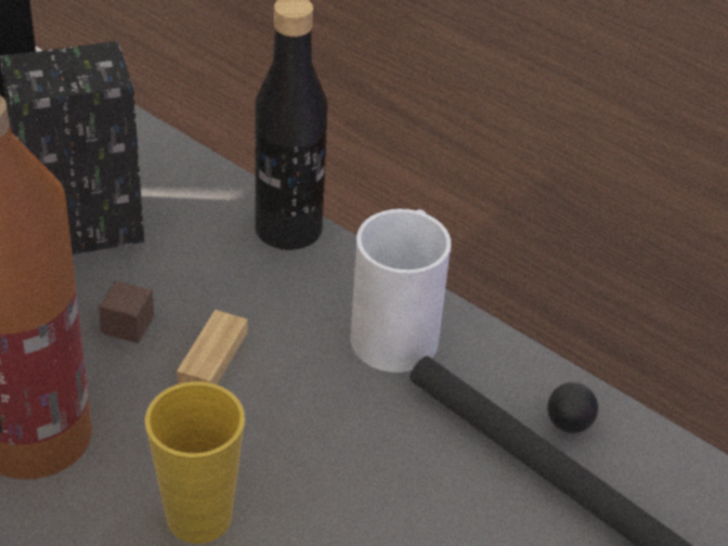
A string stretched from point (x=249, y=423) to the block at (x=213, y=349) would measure 71 mm.
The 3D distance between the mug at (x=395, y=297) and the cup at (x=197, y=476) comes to 227 mm.
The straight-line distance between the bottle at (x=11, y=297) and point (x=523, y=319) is 1494 mm.
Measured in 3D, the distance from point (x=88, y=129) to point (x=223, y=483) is 334 mm.
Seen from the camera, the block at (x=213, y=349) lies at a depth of 1173 mm.
